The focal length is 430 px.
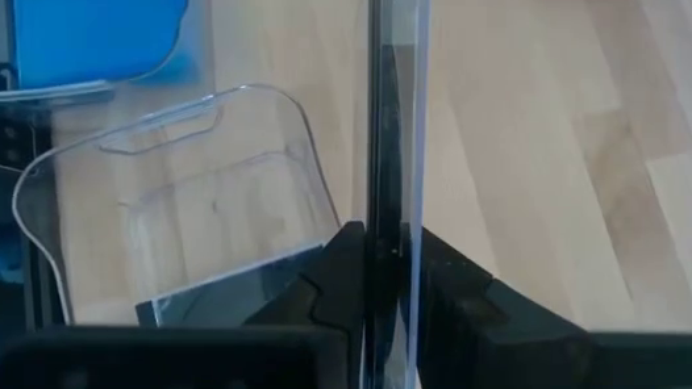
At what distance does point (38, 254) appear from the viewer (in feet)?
1.06

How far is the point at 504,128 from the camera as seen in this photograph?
0.35 m

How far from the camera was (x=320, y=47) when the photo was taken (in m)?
0.36

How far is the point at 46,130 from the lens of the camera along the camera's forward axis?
34.1 cm

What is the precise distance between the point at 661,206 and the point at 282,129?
31.1cm

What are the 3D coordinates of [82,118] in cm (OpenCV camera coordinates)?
(-21.8, -6.2, 34.4)

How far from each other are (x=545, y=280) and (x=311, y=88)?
0.24 meters

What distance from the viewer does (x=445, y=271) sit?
0.08 m

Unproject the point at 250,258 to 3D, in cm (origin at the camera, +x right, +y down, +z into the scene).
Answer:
(-7.4, 4.9, 33.0)

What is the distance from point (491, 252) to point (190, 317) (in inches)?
9.20

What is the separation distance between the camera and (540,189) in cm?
34.4

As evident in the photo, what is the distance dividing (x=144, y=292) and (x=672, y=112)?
17.81 inches

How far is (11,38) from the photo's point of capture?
12.95 inches

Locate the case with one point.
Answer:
[395,100]

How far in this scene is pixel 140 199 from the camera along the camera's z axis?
1.102ft
